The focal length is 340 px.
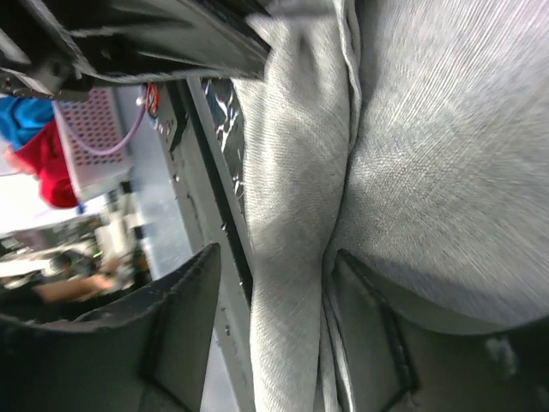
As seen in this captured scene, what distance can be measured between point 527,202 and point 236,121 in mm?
177

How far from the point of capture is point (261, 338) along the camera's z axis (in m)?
0.153

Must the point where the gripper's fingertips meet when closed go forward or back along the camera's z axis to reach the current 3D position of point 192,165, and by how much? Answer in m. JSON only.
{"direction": "forward", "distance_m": 0.174}

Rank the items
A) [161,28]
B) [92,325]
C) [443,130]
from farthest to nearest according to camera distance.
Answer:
[161,28] > [443,130] > [92,325]

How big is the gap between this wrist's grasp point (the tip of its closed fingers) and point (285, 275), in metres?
0.013

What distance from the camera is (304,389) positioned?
0.160m

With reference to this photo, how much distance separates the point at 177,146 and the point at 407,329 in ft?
1.059

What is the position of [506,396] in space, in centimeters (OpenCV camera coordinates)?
(2.9, 2.3, 4.2)

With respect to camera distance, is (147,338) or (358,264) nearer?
(147,338)

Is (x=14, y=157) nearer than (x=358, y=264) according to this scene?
No

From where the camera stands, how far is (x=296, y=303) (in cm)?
14.5

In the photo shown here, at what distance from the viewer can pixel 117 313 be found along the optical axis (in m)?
0.075

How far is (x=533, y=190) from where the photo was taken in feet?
0.273

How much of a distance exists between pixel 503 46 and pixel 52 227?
112.70 inches

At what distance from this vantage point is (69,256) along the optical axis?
840mm

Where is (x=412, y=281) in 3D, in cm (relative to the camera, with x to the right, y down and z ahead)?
(4.9, 2.6, 12.2)

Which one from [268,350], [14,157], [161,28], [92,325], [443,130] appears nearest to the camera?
[92,325]

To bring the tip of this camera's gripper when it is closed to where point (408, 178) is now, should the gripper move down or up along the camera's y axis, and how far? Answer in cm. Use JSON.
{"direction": "up", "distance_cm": 3.0}

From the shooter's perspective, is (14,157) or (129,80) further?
(14,157)

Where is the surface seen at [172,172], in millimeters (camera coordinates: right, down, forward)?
(-118, -41, 377)

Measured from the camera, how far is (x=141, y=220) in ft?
2.364

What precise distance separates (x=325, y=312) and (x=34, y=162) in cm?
63.7

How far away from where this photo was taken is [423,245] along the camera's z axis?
0.115 meters

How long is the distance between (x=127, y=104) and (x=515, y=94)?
23.30 inches

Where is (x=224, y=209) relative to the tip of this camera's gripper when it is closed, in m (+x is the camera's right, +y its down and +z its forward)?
(-0.045, -0.020, 0.141)

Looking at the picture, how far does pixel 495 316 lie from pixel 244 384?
0.285 meters

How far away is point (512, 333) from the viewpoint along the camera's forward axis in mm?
40
